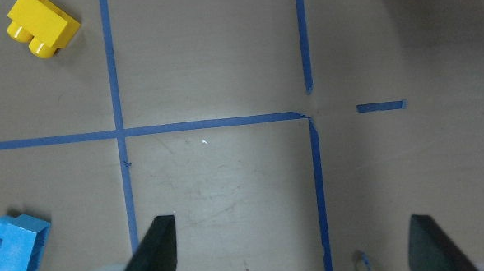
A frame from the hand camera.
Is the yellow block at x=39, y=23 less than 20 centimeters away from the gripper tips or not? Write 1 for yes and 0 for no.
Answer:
0
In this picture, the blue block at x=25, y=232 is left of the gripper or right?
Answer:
left
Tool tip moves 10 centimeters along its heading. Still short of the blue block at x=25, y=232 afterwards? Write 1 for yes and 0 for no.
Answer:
1
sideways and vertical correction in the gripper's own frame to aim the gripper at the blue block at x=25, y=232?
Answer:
left 30.1 centimeters, down 15.2 centimeters
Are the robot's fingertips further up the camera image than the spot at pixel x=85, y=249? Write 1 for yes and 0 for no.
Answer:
1
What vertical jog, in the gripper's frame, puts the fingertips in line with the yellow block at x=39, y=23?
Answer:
up 9.6 centimeters
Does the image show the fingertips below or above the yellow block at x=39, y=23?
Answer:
below
